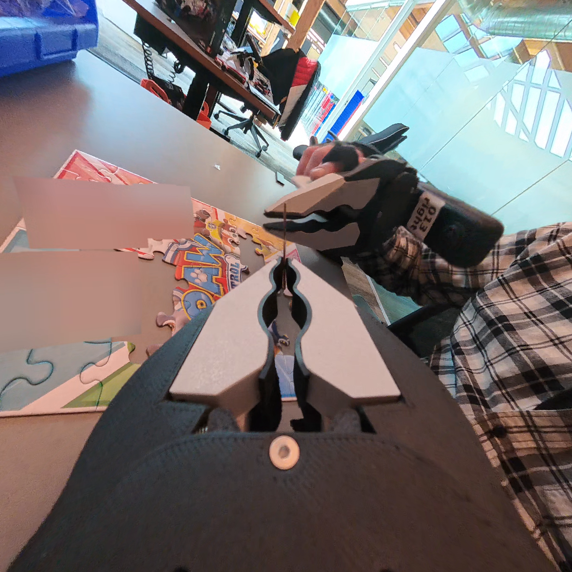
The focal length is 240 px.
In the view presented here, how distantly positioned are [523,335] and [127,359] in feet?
1.26

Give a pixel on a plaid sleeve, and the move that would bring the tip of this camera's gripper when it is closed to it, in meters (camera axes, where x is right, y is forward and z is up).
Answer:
[495,340], offset (0.252, 0.138, -0.081)

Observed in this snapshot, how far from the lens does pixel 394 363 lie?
72mm

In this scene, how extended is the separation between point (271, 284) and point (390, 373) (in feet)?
0.19

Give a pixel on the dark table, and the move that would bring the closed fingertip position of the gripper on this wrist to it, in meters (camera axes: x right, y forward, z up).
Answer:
(124, 124), offset (-0.203, 0.148, 0.187)

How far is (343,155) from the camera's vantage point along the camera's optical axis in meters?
0.20

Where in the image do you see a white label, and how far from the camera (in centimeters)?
[425,213], 22.7 centimeters

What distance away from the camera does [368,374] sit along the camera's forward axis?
69mm

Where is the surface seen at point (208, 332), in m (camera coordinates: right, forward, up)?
(-0.027, 0.083, -0.016)

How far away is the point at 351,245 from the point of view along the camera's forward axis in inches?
9.22

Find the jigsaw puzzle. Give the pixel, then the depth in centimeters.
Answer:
(204, 272), 22.7 centimeters

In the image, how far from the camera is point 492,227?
17.8 cm

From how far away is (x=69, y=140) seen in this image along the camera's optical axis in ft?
0.76

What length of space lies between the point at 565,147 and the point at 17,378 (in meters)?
2.41

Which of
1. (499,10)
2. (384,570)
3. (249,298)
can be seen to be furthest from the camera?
(499,10)

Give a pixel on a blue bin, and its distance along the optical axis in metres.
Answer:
(46, 37), 0.234 metres

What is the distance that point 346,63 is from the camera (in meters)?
4.64

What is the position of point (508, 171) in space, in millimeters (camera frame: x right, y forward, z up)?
(1539, 1663, 794)

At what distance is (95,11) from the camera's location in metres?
0.30

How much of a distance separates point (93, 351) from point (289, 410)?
0.14 m

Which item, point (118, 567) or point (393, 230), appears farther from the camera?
point (393, 230)

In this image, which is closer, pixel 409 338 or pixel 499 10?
pixel 409 338
